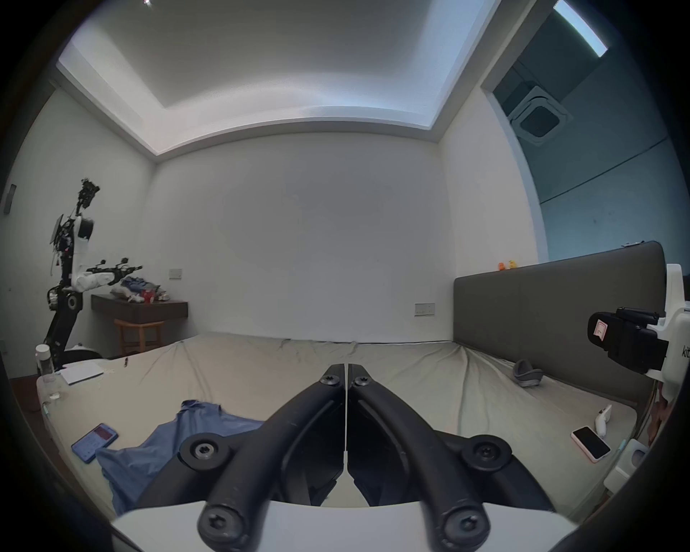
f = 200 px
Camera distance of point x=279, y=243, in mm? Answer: 1528
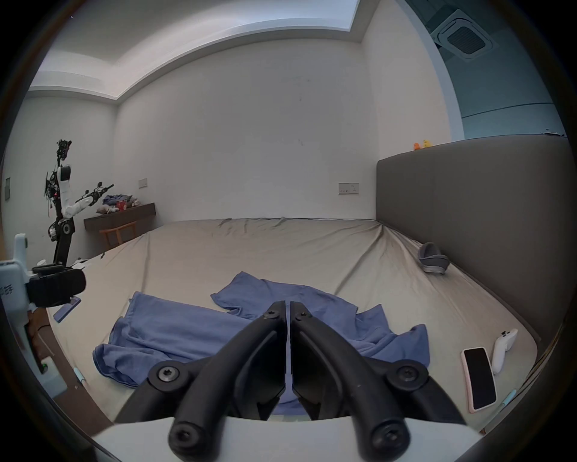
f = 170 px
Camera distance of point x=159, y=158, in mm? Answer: 1376
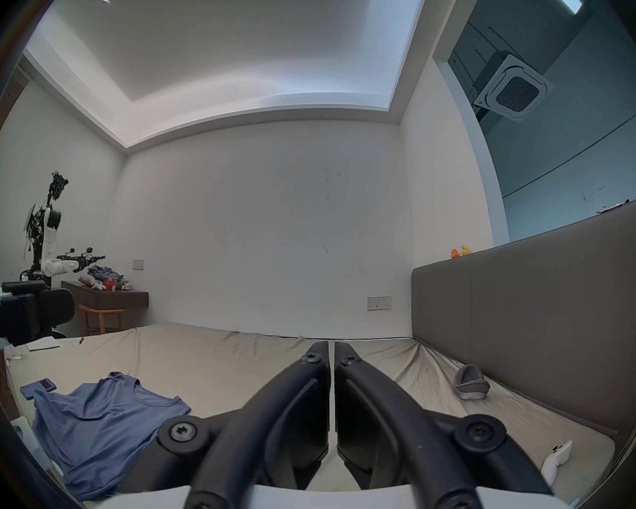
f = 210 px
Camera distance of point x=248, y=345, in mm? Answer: 1169
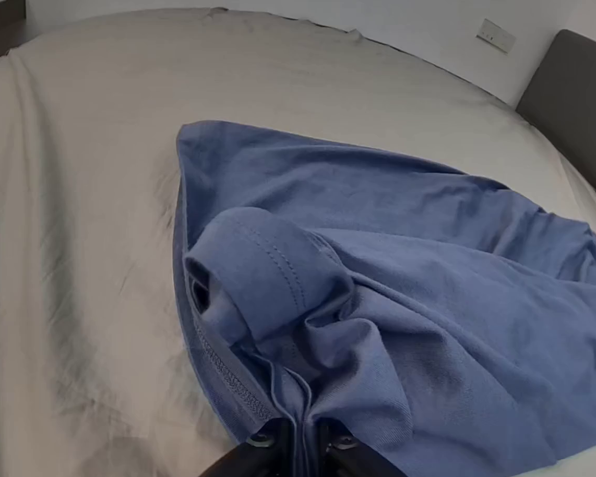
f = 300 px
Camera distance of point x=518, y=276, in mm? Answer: 190
